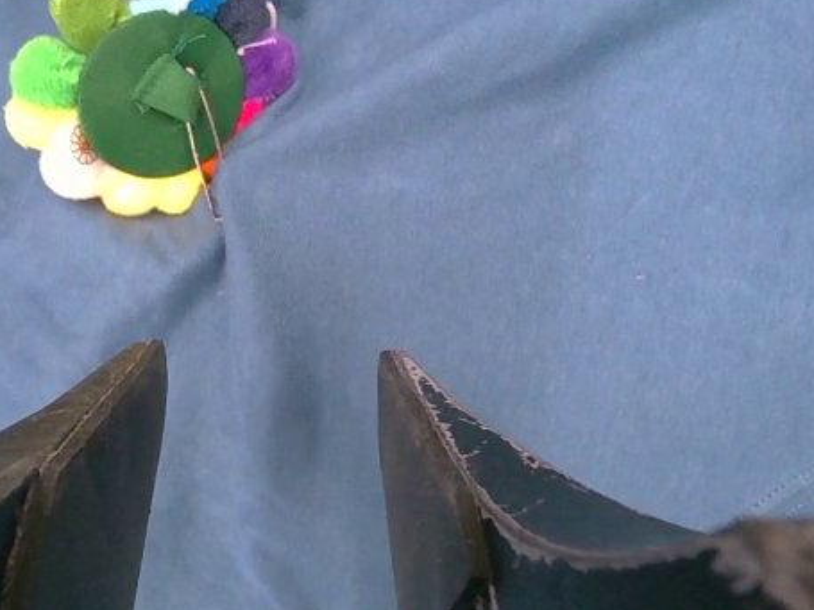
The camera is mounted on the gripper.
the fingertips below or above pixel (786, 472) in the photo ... above
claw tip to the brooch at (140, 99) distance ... 7.3 centimeters
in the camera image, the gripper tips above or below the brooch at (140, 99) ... below
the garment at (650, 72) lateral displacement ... 9.9 centimeters right
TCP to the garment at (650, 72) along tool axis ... 9.0 centimeters
